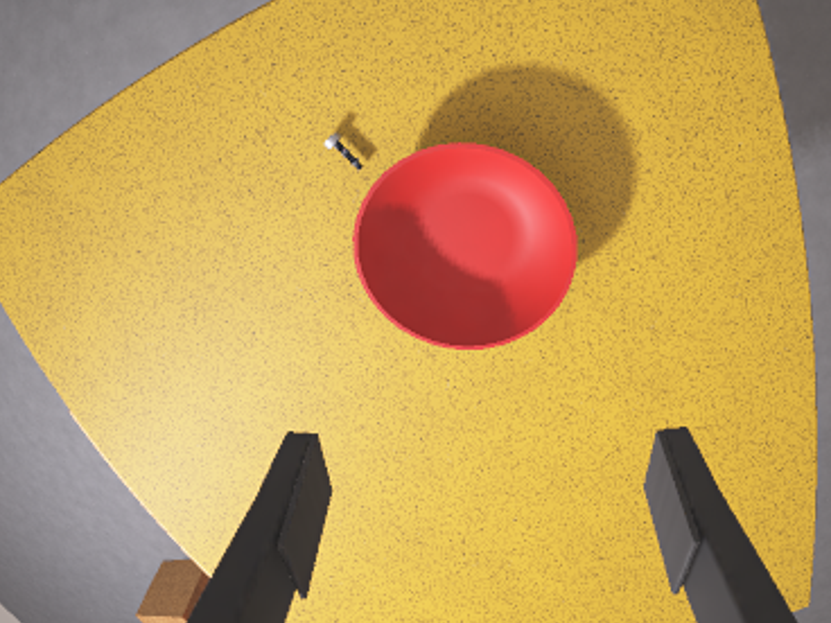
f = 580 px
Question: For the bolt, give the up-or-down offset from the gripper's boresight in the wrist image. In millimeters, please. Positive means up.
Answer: 32

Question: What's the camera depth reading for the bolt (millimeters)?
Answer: 338

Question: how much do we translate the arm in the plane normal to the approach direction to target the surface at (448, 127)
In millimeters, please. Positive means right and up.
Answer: -21, 40

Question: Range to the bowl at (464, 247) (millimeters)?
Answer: 368

